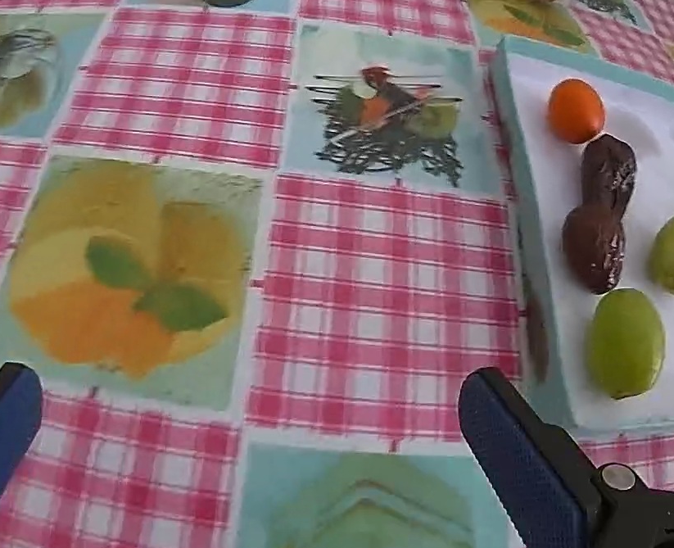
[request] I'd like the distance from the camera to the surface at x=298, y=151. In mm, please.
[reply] 258 mm
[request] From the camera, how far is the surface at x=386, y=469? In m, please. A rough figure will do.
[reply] 0.20 m
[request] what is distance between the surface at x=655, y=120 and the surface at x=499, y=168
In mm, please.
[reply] 172 mm
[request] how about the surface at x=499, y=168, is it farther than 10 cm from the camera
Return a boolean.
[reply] true
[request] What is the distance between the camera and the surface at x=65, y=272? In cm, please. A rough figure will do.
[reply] 21 cm
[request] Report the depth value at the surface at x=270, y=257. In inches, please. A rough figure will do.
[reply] 9 in
